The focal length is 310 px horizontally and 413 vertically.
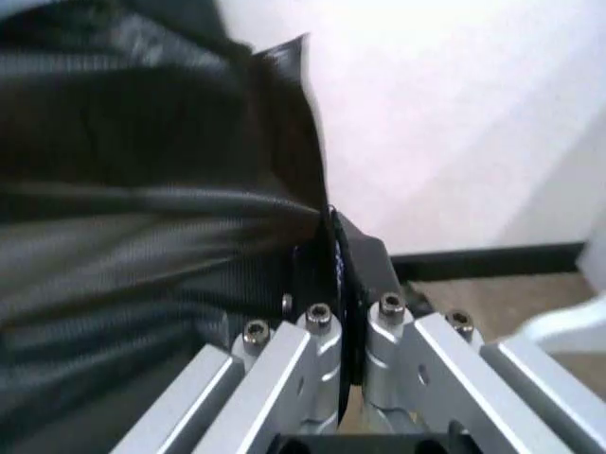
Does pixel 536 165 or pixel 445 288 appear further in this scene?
pixel 445 288

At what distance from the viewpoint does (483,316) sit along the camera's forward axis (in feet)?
1.631

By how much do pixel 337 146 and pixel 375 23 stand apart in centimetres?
11.8

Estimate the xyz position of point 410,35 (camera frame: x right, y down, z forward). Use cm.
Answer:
(12.2, -15.7, 33.0)

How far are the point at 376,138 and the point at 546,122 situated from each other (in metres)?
0.214

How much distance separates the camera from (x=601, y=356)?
44.7cm

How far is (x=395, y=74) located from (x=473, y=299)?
13.10 inches

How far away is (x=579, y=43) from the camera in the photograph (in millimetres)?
333

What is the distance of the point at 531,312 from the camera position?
0.496m

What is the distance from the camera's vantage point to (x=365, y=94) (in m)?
0.364

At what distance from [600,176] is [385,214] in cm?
29.6

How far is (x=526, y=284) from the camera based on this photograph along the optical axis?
20.60 inches

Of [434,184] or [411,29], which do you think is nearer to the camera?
[411,29]

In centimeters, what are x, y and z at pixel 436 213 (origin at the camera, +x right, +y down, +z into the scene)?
(20.7, -1.8, 46.0)

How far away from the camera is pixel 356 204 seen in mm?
454

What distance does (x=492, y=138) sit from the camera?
1.291 feet

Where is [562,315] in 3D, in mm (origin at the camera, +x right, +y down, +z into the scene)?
(382, 94, 437)

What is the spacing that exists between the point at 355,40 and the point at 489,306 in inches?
15.70

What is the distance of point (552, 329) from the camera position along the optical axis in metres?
0.437

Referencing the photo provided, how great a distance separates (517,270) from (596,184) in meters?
0.147

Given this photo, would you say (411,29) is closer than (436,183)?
Yes
